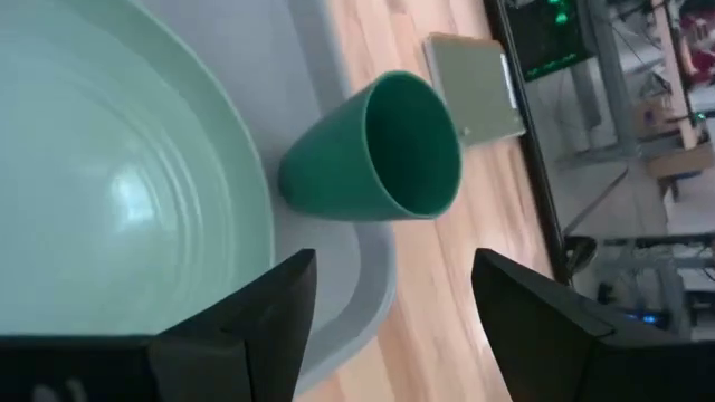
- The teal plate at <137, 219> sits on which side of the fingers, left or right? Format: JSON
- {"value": "left"}
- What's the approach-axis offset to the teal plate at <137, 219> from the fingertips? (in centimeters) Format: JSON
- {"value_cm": 7.8}
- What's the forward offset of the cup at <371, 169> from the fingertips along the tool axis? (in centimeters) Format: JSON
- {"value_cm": 6.8}
